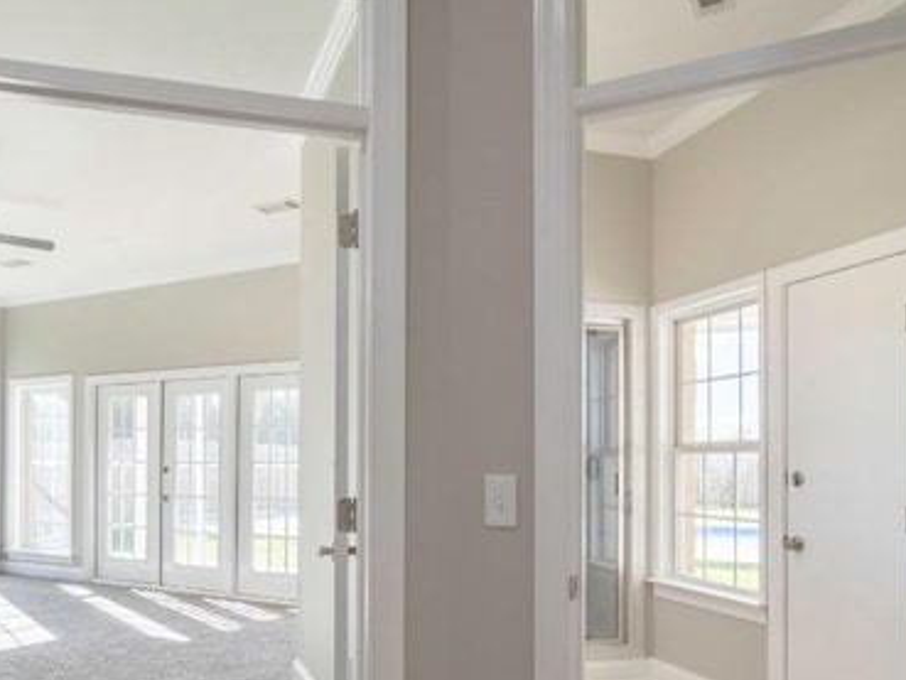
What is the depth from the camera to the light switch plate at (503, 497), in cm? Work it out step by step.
Opposite edges: (501, 473), (502, 529)
Actual span parallel to the image plane ≈ 13.5 cm
Span in the image = √((502 − 501)² + (529 − 473)²) = 56 px
Focal length ≈ 830 px
Depth = focal length × actual span ÷ span in the image = 830 × 13.5 ÷ 56 = 200.1 cm
